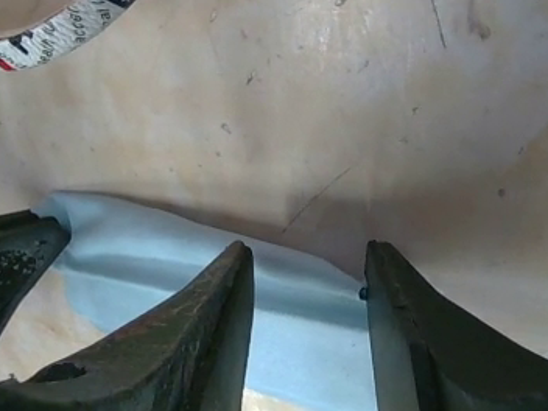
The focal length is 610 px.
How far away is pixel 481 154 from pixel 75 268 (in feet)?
0.506

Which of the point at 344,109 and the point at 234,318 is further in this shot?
the point at 344,109

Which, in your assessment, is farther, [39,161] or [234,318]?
[39,161]

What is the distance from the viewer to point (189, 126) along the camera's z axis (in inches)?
6.69

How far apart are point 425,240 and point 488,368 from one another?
0.070 meters

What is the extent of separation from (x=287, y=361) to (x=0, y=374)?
194 millimetres

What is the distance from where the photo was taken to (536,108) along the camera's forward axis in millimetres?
114

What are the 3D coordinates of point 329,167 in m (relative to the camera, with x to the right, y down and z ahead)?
(0.014, -0.009, 0.149)

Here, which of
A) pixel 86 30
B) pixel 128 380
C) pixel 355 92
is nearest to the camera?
pixel 128 380

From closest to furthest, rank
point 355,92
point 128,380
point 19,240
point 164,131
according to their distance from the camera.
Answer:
point 128,380, point 355,92, point 164,131, point 19,240

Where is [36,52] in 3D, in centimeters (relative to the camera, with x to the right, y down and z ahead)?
(-4.3, -2.8, 11.4)

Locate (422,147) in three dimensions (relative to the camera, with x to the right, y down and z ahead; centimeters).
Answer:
(3.3, -1.3, 13.2)

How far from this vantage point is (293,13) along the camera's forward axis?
136 millimetres

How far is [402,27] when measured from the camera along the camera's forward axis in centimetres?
12.3

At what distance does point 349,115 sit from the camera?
0.139m

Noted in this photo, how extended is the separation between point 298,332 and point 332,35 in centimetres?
8.6

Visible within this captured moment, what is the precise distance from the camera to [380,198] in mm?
144

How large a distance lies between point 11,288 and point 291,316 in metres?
0.101

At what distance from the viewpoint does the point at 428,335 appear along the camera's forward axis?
0.288 feet

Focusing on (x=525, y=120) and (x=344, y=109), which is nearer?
(x=525, y=120)

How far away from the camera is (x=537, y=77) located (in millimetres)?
111

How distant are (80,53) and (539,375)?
6.20 inches

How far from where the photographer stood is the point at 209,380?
90 millimetres
